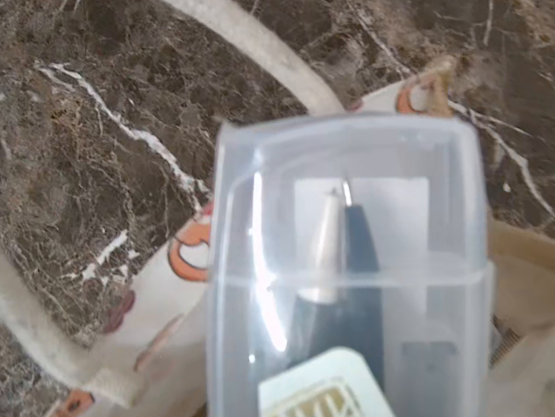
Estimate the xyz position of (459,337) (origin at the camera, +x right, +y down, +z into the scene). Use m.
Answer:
(0.028, 0.018, 0.069)

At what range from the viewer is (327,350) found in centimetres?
7.1

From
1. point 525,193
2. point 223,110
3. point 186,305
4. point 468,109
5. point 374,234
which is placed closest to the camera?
point 374,234

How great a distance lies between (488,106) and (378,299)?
0.311 metres

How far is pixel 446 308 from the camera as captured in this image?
0.226 feet

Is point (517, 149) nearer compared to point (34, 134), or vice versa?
point (517, 149)

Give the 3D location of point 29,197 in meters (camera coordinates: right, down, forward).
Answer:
(-0.167, -0.006, 0.362)

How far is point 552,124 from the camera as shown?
325 mm

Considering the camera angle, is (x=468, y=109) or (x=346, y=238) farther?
(x=468, y=109)

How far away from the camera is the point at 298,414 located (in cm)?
7.2

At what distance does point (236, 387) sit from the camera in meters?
0.076

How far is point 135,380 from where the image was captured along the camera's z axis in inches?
7.06

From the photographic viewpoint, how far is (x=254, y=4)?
1.290ft

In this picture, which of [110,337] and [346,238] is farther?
[110,337]

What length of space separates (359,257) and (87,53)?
0.378 m

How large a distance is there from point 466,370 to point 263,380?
1.23 inches

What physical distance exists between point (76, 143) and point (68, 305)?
0.110m

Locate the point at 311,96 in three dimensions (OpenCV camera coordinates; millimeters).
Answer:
(13, -35, 167)

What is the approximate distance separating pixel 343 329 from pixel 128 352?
0.128 metres

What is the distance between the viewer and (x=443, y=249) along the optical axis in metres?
0.070

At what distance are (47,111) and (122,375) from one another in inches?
10.46

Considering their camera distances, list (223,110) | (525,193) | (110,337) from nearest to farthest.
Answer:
(110,337) → (525,193) → (223,110)

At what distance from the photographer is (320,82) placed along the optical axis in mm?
167
